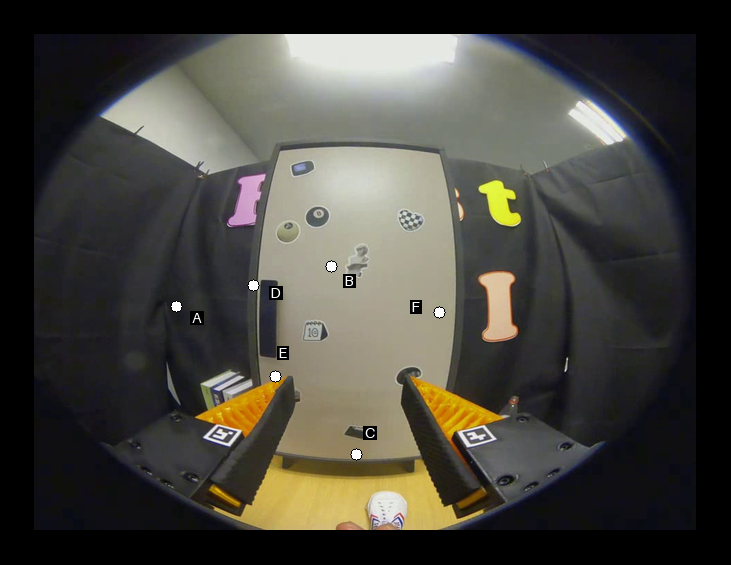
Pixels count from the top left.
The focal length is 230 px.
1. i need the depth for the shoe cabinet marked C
About 36.0 cm.
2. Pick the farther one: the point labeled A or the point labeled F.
The point labeled A, by depth.
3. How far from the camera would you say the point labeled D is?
Roughly 36.7 cm.
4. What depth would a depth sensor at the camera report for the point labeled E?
Looks like 35.5 cm.
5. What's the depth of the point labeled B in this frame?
About 37.5 cm.
